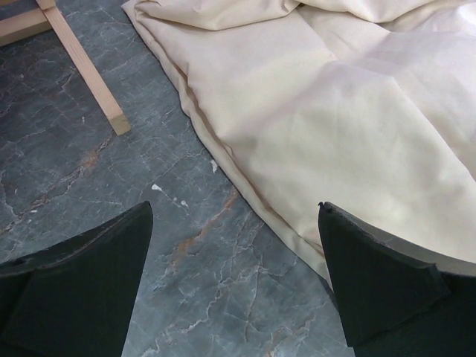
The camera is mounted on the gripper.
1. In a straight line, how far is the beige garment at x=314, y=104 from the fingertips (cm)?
The fingertips are 9.2 cm from the beige garment at x=314, y=104.
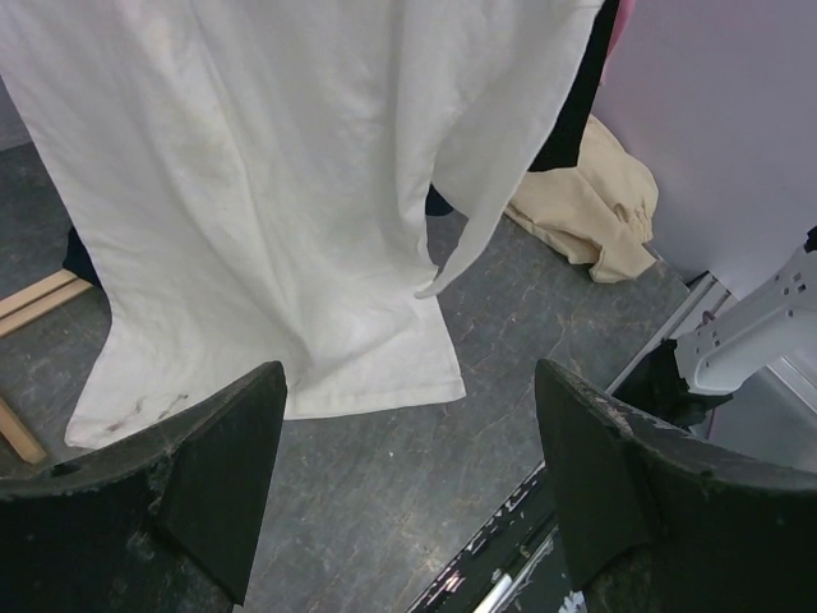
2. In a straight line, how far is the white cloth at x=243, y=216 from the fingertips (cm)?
The fingertips are 31.8 cm from the white cloth at x=243, y=216.
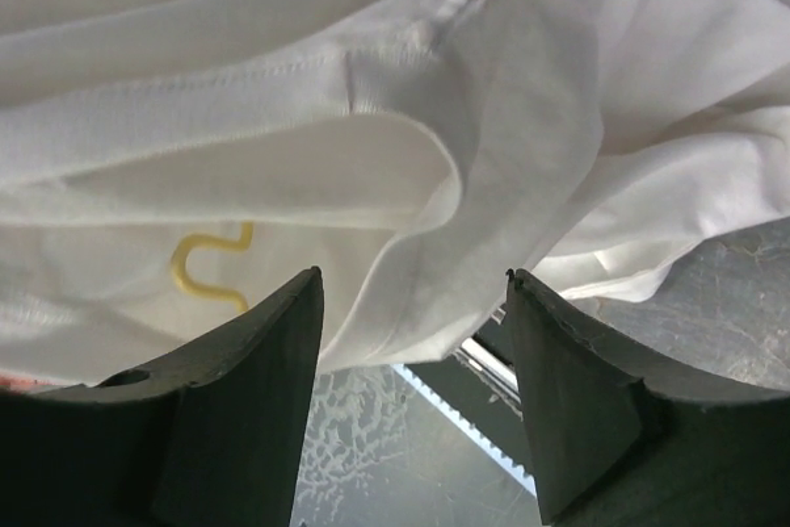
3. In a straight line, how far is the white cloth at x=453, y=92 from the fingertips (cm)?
The fingertips are 5.6 cm from the white cloth at x=453, y=92.
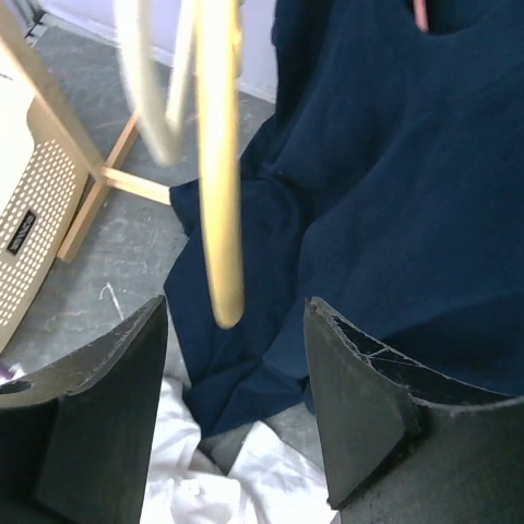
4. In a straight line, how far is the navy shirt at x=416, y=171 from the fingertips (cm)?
The fingertips are 10.0 cm from the navy shirt at x=416, y=171.
